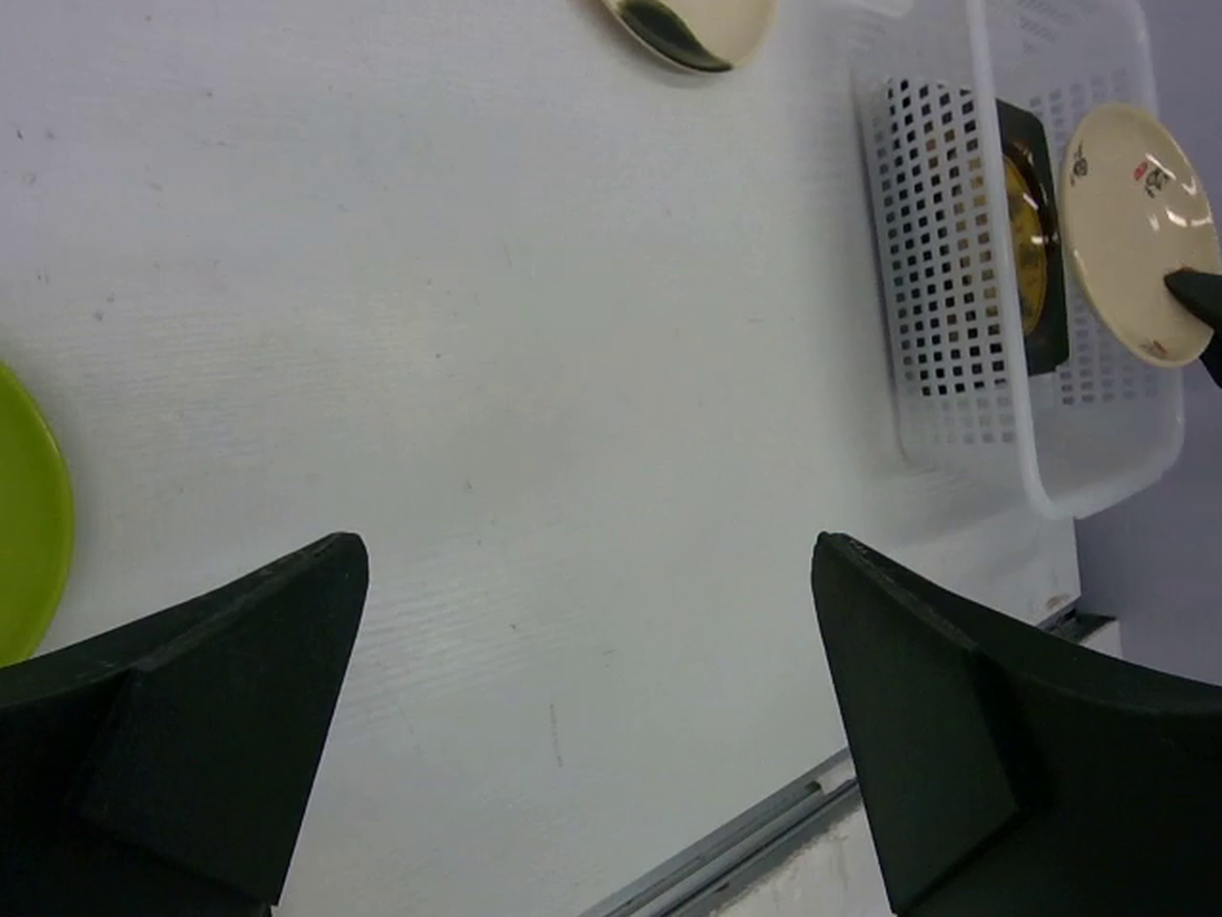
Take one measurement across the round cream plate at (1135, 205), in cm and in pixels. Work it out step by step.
Physical span ≈ 15.5 cm
Edge pixels: (1108, 105), (1174, 368)
Apparent span = √((1174 − 1108)² + (368 − 105)²) = 271 px
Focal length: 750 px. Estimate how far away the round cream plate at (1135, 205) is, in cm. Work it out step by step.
Distance from the camera = focal length × physical span ÷ apparent span = 750 × 15.5 ÷ 271 = 42.9 cm
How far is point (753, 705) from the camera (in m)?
0.42
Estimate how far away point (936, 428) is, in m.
0.47
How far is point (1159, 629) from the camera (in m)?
0.69
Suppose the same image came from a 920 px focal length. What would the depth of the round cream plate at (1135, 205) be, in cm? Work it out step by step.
Distance from the camera = focal length × physical span ÷ apparent span = 920 × 15.5 ÷ 271 = 52.6 cm
